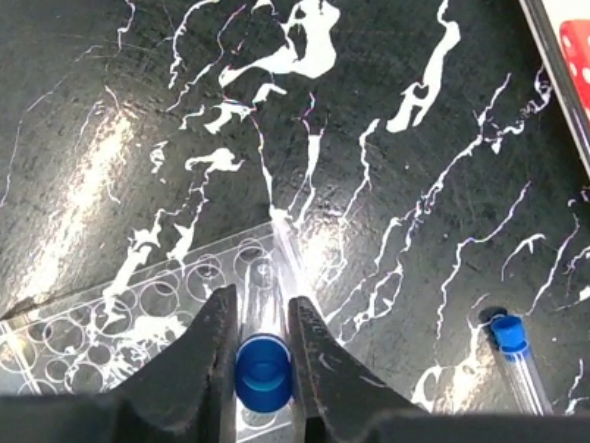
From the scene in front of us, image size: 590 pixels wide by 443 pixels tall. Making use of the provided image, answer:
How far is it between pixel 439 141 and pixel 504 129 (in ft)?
0.10

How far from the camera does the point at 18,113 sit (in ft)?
0.74

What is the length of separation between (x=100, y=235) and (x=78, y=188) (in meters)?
0.02

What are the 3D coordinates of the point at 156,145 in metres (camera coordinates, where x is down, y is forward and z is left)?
(-0.031, 0.235, 0.057)

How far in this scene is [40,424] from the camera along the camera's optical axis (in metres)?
0.03

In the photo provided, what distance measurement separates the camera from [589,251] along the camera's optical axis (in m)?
0.27

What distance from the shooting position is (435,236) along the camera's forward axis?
257 mm

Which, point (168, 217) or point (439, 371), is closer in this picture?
point (168, 217)

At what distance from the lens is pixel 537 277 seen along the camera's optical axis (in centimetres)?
26.6

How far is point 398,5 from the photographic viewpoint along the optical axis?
0.787ft

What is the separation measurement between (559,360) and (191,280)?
178 mm

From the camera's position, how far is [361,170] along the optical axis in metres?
0.25

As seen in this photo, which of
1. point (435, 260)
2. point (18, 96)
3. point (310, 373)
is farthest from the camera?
point (435, 260)

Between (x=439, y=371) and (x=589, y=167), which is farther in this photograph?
(x=439, y=371)

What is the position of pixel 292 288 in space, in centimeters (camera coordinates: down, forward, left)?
(2.9, 25.0, 0.1)

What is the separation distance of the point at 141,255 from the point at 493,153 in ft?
0.52

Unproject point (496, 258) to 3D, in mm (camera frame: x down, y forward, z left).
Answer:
(17, 262, -92)

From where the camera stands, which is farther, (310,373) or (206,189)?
(206,189)

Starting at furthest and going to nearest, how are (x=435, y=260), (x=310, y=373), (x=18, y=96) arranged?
(x=435, y=260), (x=18, y=96), (x=310, y=373)

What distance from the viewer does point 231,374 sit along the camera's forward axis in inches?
4.76

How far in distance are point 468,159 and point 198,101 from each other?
0.12 metres

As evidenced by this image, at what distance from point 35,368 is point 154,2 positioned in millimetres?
162

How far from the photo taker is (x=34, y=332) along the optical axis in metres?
0.24
